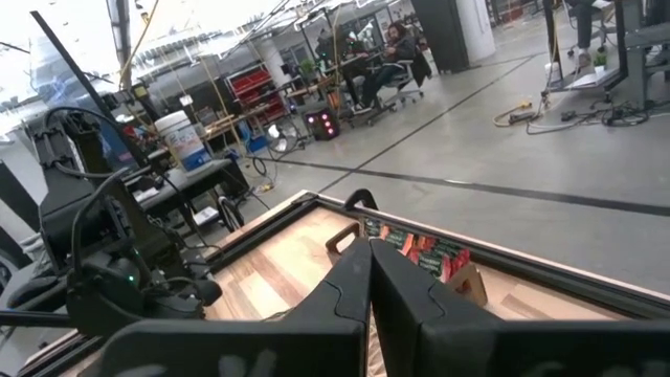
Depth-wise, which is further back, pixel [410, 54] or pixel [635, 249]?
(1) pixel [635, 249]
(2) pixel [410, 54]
2
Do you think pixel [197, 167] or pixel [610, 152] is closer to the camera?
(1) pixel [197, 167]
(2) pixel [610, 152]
1
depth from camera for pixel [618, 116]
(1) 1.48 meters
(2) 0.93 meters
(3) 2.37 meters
3
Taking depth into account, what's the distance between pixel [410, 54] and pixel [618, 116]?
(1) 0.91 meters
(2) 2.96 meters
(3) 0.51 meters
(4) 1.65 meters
2
